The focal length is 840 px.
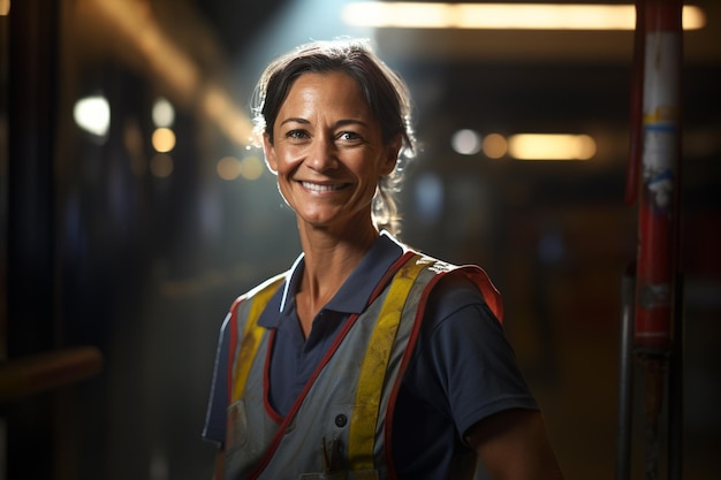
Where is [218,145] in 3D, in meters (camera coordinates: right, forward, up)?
(-0.44, 2.62, 0.29)

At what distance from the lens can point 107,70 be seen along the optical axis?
215cm

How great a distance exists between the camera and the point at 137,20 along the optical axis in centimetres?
232

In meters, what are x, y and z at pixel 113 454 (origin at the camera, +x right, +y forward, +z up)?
(-0.66, 2.23, -0.57)

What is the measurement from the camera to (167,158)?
259cm

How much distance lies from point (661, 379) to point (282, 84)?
0.43 meters

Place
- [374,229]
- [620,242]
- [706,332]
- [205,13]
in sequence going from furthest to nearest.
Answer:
[706,332]
[620,242]
[205,13]
[374,229]

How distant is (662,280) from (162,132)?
2.15m

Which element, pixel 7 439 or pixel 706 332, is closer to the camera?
pixel 7 439

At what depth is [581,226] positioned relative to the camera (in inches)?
151

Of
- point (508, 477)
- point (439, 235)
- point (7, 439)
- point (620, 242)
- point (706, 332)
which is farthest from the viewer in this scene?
point (706, 332)

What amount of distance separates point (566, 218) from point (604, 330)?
0.62 m

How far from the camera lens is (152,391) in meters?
2.58

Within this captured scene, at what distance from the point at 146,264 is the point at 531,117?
1730mm

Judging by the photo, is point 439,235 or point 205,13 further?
point 439,235

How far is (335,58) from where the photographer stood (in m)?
0.73

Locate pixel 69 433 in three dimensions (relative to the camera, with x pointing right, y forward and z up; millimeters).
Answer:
(-715, 2064, -476)

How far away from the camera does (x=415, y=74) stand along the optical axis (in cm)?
297

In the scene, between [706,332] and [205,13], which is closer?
[205,13]

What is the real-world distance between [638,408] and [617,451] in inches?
86.9

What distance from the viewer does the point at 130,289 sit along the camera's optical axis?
91.1 inches

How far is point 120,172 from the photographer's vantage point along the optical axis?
215cm

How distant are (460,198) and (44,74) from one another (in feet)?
8.84
